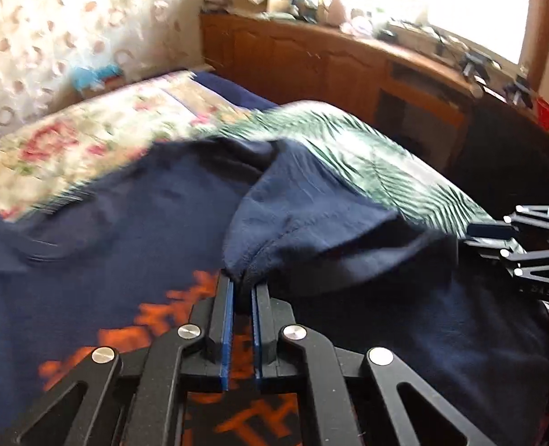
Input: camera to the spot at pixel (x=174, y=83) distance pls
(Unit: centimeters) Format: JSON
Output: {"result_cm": 113.1}
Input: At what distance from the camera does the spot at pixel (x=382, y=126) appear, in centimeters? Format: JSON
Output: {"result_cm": 129.6}
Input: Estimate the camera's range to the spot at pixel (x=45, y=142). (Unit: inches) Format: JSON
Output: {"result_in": 29.7}
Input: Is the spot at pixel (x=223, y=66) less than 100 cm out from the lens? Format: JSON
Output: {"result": false}
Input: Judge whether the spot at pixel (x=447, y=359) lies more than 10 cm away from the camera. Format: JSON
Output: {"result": true}
